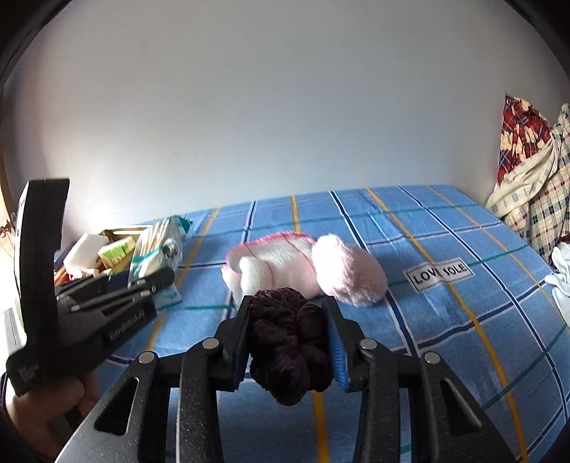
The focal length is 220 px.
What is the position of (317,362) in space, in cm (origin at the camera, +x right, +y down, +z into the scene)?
(1.3, 5.1, 8.6)

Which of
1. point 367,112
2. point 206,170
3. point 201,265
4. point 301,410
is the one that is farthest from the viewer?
point 206,170

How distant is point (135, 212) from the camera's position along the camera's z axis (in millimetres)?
443

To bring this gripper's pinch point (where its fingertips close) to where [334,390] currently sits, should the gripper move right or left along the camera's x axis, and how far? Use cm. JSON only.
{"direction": "right", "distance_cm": 3.2}

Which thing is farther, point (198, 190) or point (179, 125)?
point (198, 190)

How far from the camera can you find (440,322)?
150mm

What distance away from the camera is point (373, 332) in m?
0.162

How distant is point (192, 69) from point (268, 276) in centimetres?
41.3

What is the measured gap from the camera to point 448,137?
1.189 feet

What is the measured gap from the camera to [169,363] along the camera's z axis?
6.7 cm

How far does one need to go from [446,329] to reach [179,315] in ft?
0.856

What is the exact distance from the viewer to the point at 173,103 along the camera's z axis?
322 millimetres

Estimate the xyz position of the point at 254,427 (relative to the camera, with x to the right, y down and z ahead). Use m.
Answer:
(-0.022, 0.123, 0.108)

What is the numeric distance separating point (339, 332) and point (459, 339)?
14.0cm

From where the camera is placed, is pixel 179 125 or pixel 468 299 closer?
pixel 468 299

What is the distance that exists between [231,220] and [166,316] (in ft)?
0.701

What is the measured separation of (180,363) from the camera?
0.068m

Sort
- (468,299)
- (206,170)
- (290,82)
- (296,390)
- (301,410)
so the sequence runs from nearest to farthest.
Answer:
(296,390) < (301,410) < (468,299) < (290,82) < (206,170)

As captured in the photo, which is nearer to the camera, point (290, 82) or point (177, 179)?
point (290, 82)

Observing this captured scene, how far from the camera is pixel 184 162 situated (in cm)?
39.3

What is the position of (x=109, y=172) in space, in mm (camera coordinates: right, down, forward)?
(-435, -178, 380)

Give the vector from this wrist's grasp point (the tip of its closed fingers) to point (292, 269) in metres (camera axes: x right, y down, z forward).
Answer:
(0.003, -0.015, 0.066)

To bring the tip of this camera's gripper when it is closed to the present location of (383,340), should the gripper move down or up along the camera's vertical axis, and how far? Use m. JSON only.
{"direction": "down", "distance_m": 0.040}

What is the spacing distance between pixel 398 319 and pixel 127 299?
0.693ft

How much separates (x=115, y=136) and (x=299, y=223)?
0.463 m

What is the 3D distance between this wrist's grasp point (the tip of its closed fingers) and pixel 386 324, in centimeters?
9.7

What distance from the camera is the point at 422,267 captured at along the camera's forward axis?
0.212 metres
